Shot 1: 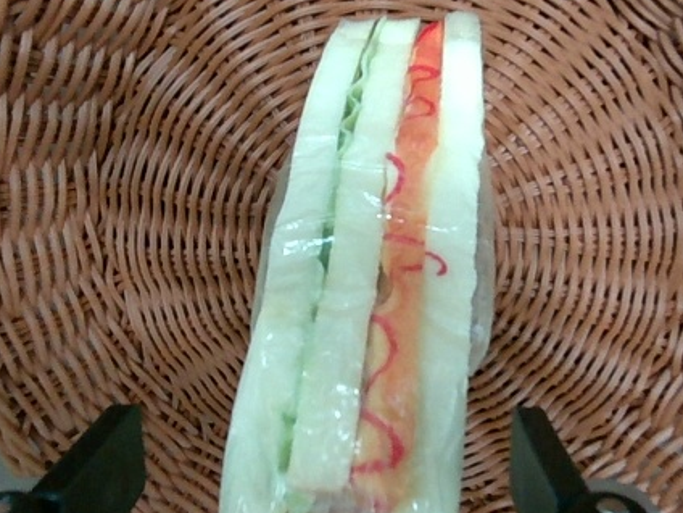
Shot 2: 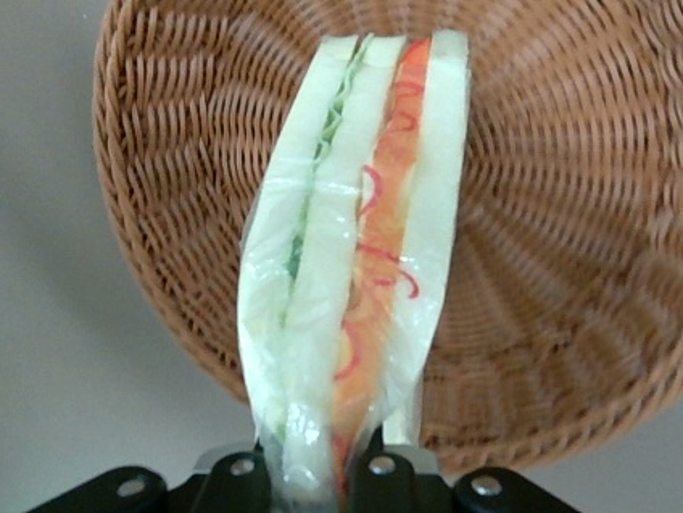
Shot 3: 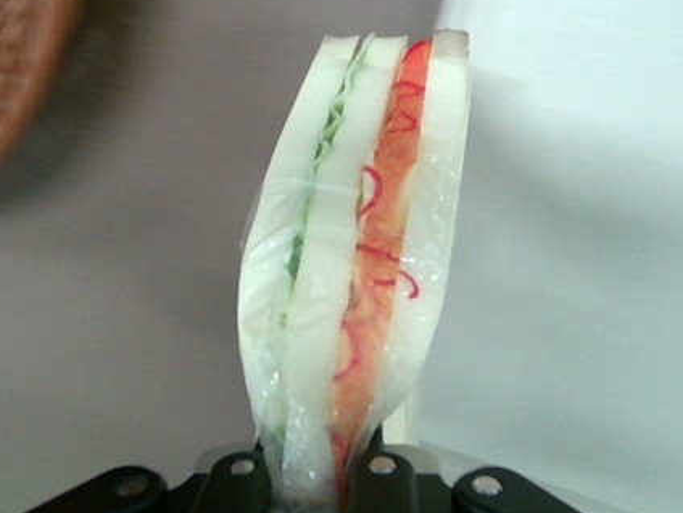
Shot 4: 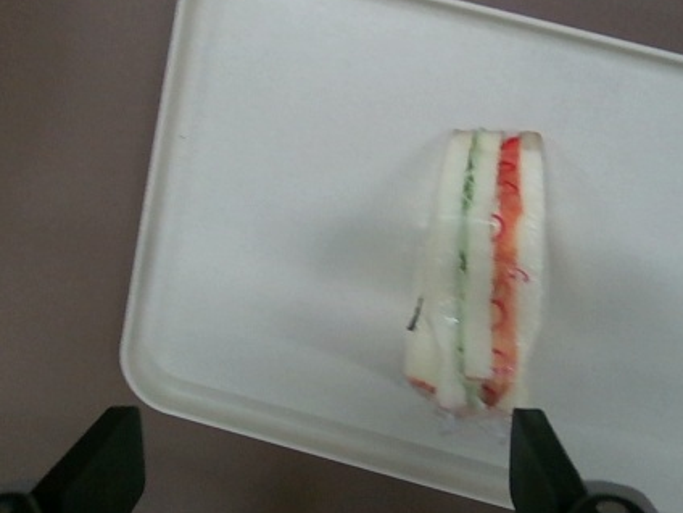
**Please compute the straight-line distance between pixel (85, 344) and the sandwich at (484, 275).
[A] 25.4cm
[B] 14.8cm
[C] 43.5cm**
[A]

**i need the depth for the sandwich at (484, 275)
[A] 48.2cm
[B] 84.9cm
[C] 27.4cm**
[C]

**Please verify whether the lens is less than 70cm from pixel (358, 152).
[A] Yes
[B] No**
[A]

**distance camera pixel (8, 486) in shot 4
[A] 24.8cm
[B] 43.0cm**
[B]

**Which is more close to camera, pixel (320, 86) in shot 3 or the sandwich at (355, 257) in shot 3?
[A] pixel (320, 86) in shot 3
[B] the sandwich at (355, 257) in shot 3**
[B]

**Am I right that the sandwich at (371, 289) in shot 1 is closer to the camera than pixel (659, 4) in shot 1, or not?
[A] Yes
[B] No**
[A]

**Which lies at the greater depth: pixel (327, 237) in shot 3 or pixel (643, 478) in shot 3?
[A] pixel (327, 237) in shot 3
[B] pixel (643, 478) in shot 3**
[B]

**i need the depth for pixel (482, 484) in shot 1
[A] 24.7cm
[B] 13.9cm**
[A]

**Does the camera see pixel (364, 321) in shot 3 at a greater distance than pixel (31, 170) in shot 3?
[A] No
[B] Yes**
[A]

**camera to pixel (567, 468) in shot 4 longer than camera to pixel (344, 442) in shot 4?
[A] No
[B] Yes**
[A]

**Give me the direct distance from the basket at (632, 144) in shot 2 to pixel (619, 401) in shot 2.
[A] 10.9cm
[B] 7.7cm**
[A]

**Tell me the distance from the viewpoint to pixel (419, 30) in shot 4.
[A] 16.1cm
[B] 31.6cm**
[B]

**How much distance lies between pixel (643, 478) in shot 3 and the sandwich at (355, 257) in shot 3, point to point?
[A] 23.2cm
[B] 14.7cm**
[A]

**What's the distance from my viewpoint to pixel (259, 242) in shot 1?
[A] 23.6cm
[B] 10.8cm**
[A]

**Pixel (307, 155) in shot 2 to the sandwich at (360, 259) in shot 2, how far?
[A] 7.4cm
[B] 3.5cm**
[B]

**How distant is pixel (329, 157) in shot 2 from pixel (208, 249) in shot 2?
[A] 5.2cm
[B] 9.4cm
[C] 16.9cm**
[C]

